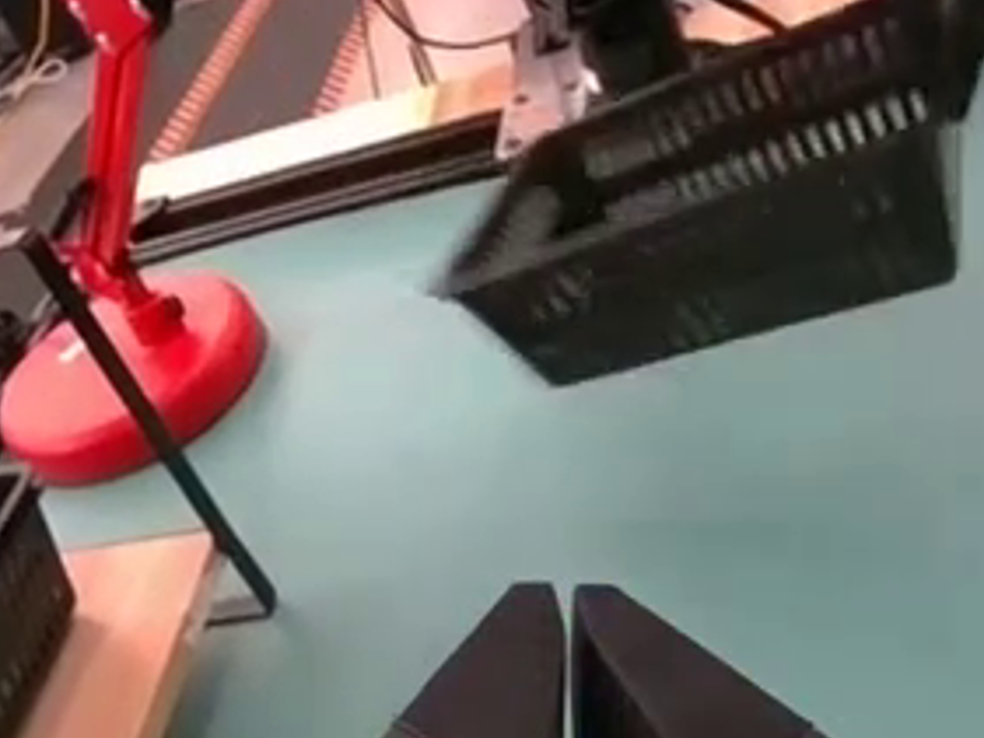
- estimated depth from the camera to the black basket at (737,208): 312mm
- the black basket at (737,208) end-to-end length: 140mm
